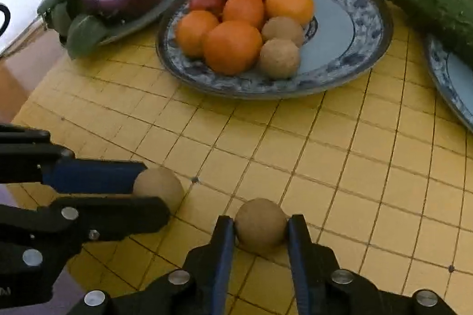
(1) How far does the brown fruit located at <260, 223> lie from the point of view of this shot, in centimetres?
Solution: 11.2 centimetres
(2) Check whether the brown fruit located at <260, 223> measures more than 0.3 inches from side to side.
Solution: Yes
